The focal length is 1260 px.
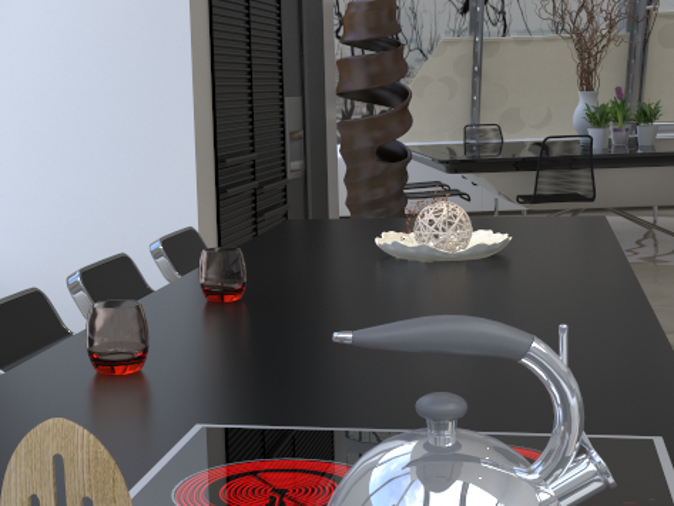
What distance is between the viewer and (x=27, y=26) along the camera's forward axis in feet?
15.4

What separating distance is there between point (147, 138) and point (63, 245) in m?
0.54

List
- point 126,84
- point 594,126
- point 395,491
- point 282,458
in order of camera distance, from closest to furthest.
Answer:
point 395,491, point 282,458, point 126,84, point 594,126

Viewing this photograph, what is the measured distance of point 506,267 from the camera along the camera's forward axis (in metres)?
2.94

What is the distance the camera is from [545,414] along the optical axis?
163 cm

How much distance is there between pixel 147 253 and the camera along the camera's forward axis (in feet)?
15.5

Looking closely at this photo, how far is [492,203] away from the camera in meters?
12.5

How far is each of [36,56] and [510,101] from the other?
28.1 ft

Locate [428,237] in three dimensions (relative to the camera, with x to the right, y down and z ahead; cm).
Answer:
(22, -4, 312)

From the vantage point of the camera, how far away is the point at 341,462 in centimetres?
142

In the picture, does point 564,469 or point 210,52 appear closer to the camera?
point 564,469

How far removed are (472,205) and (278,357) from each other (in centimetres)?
1055

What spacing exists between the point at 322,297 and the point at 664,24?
35.2 ft

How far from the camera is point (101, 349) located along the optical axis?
1873 mm

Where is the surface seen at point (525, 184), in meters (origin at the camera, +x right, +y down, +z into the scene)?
(1.38, -0.51, 9.46)

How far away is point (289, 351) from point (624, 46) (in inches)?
439

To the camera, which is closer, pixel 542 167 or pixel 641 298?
pixel 641 298

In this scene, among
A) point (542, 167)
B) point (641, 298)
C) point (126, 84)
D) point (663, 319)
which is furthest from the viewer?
point (542, 167)

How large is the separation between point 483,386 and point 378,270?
1174 millimetres

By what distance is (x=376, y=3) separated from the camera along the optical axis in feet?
25.7

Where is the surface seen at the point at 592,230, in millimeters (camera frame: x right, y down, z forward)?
(713, -65, 3623)

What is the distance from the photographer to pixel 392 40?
8121 millimetres

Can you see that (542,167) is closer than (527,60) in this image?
Yes
